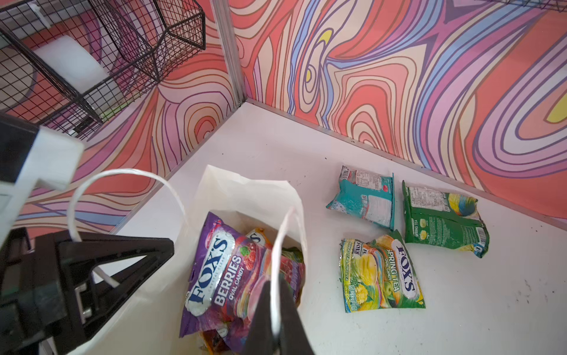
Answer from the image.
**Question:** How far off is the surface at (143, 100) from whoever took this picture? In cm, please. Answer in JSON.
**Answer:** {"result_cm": 49.9}

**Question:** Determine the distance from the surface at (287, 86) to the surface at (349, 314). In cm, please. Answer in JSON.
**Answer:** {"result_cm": 58.7}

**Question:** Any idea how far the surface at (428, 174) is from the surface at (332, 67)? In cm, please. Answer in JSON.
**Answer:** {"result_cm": 36.8}

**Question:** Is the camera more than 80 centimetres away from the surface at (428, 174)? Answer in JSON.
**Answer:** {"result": false}

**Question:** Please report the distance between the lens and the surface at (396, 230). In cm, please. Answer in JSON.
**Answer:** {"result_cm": 42.0}

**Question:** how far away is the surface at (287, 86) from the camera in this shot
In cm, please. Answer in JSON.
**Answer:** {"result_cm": 64.1}

